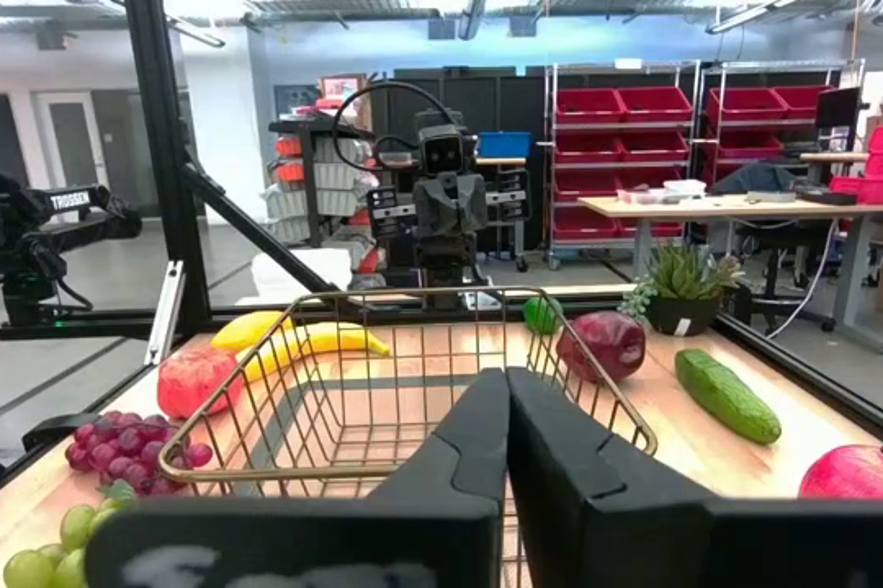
With the camera turned upside down around its lens axis, which side of the light green fruit @ (76, 525) would the red apple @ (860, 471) be on, right or left?
Answer:
left
If the light green fruit @ (76, 525) had been mistakenly moved to exactly where the red apple is, which way would it need to go back in the image, right or left?
Answer:
left
